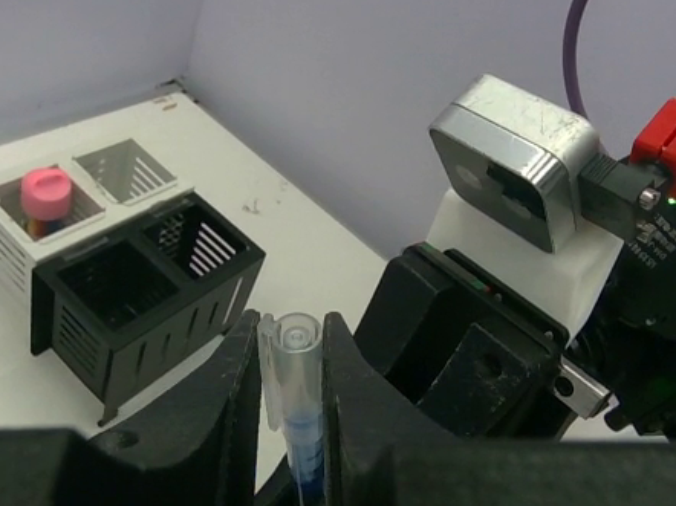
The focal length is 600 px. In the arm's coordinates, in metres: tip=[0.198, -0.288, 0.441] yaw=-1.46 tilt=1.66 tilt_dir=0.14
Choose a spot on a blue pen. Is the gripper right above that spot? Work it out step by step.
Blue pen: pixel (294, 410)
Spot straight below the gripper: below the image
Error right in the image ≈ 0.004 m
Error up in the image ≈ -0.010 m (as if seen from straight overhead; perspective puts the point's pixel above the landing spot)
Image right, in the arm's axes = (cos(yaw), sin(yaw)) = (cos(-1.46), sin(-1.46)) = (0.111, -0.994)
Image up, in the arm's axes = (-sin(yaw), cos(yaw)) = (0.994, 0.111)
Move = error right · image right + error up · image up = 0.004 · (0.111, -0.994) + (-0.010) · (0.994, 0.111) = (-0.009, -0.005) m
Target = tip + move = (0.198, -0.288) + (-0.009, -0.005) = (0.189, -0.293) m
Distance to move = √((-0.009)² + (-0.005)²) = 0.010 m
Lined up (within 0.02 m)? 0.010 < 0.02, so yes
